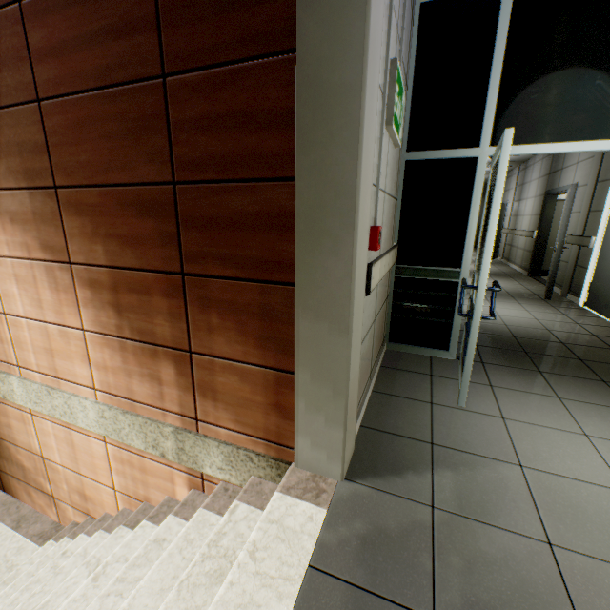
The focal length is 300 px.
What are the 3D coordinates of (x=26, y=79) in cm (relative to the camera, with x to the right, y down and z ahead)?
(-172, -139, 188)

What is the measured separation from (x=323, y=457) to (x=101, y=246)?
1921 millimetres

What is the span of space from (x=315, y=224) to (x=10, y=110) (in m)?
2.25

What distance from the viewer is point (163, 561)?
5.35ft

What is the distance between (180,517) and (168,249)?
5.84 feet

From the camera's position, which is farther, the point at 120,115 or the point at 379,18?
the point at 120,115

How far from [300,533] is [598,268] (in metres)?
6.25

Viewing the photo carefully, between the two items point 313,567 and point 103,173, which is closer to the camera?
point 313,567

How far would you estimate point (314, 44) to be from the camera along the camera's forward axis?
1.23 meters

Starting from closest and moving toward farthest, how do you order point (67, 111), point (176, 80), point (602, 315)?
point (176, 80)
point (67, 111)
point (602, 315)

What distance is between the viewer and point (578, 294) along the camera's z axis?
5574 mm

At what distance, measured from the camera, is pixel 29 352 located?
265 cm

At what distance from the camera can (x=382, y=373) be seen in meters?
2.95

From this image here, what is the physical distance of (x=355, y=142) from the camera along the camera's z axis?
49.6 inches

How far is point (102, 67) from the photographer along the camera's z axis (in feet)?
5.42

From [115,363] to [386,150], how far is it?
8.06 ft

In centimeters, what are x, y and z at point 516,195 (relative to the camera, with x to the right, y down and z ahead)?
(726, -375, 1048)

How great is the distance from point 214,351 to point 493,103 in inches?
120

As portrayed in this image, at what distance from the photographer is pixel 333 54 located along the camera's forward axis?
121cm

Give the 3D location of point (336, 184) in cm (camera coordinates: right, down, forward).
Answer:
(14, -53, 133)

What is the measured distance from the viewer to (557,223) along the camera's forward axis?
780cm

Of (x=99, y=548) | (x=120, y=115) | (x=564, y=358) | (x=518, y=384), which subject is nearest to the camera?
(x=120, y=115)

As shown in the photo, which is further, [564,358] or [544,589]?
[564,358]
